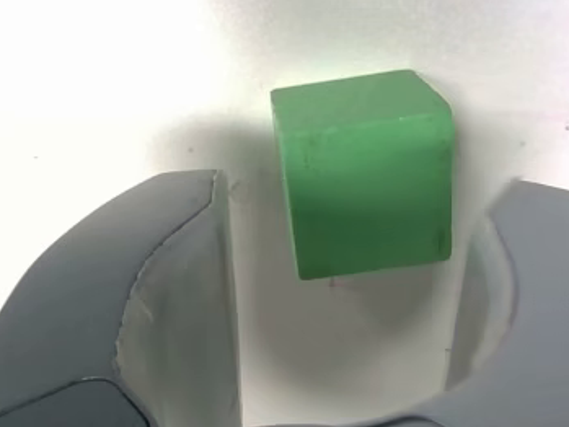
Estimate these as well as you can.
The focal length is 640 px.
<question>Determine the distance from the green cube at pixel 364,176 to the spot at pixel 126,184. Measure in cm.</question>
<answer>8.0 centimeters</answer>
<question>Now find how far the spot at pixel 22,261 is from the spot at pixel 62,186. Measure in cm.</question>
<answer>3.2 centimeters</answer>
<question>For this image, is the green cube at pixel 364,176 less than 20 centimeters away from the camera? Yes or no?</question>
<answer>yes</answer>
